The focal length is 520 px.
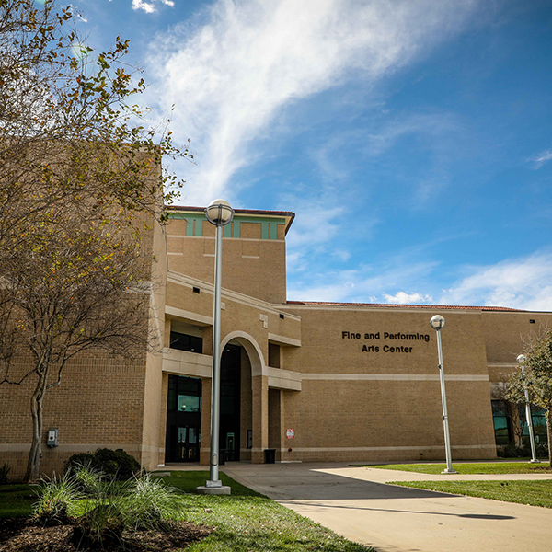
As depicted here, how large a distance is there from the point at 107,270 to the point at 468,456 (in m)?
33.3

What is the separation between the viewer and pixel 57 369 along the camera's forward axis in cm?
1827

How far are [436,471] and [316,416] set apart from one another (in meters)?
15.9

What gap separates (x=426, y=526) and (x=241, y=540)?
10.2ft

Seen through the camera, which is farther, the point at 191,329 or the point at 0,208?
the point at 191,329

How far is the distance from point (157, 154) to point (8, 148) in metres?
2.63

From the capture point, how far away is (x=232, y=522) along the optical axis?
7.59 meters

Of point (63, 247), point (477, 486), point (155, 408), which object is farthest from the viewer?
point (155, 408)

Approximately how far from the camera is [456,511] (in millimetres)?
9430

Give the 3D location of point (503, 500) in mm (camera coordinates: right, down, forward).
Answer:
(4834, 4776, 10984)

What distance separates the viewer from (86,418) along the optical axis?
17.6 meters

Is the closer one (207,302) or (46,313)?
(46,313)

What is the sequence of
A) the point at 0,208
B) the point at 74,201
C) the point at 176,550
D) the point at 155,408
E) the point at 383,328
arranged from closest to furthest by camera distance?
the point at 176,550, the point at 0,208, the point at 74,201, the point at 155,408, the point at 383,328

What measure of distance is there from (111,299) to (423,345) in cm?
2983

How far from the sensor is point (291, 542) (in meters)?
6.28

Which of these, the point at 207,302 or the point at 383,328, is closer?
the point at 207,302

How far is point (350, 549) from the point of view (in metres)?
5.88

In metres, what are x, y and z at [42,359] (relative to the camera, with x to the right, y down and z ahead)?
(-6.65, 2.37, 14.75)

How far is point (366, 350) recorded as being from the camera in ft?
128

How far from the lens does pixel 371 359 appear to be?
127 ft

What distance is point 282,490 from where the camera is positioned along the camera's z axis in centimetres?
1393

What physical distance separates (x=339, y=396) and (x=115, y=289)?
84.8 feet

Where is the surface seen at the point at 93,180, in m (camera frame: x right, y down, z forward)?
(-3.33, -1.74, 9.45)
